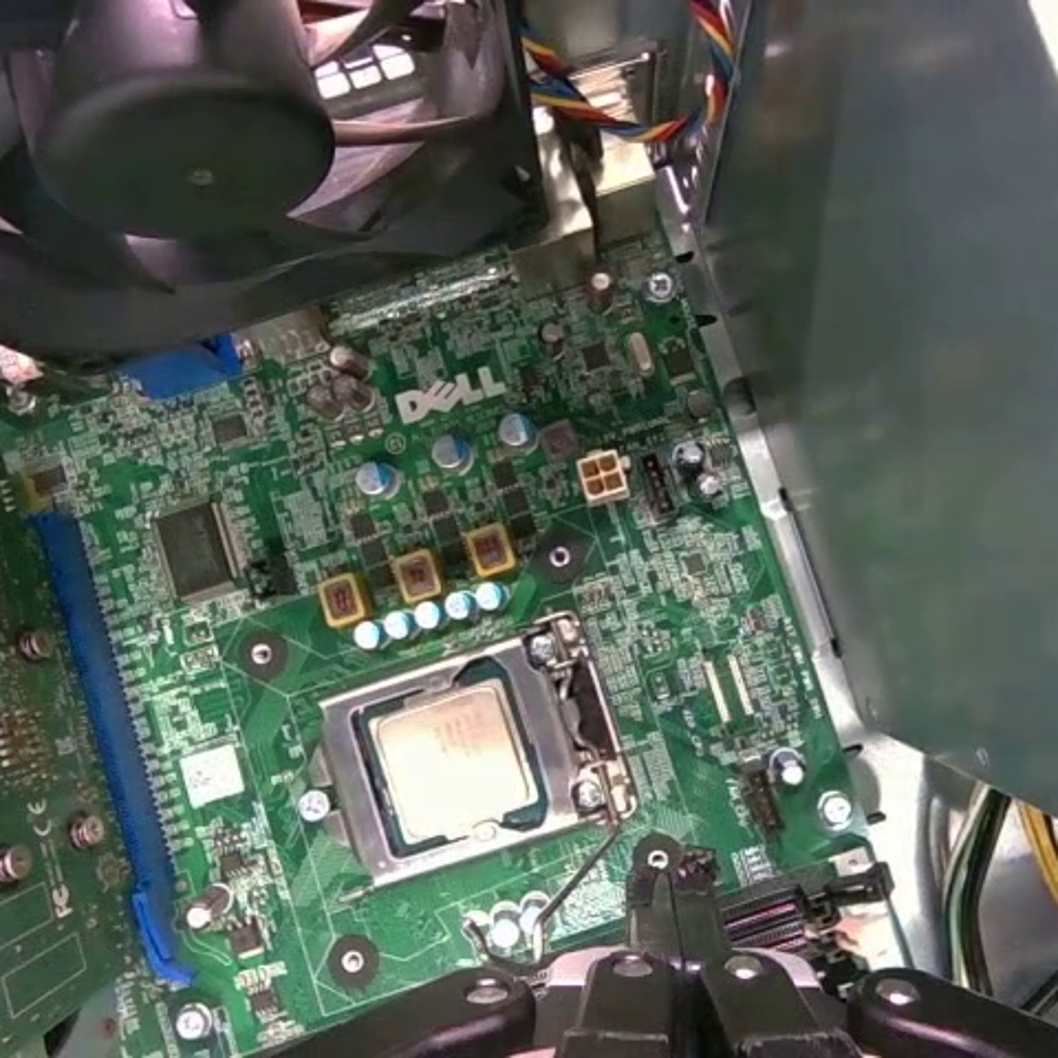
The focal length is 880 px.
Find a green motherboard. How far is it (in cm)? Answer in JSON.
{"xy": [437, 589], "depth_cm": 20.4}
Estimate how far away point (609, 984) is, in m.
0.101
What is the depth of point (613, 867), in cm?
20.6
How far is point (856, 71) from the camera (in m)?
0.109
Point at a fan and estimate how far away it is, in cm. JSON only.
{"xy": [139, 181], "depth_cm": 11.5}
